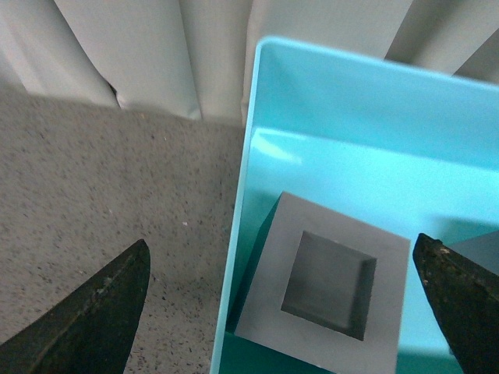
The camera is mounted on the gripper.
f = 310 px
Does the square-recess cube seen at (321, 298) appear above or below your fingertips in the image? Below
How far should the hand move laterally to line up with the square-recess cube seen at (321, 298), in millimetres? Right 34 millimetres
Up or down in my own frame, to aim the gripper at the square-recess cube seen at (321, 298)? Down
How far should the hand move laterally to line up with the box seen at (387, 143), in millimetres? Right 136 millimetres
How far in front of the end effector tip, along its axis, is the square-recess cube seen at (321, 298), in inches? ~2.0 inches
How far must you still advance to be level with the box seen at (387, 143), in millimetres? ~229 millimetres
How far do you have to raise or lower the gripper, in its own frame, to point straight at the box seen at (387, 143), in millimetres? Down 53 millimetres
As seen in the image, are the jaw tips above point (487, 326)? Yes
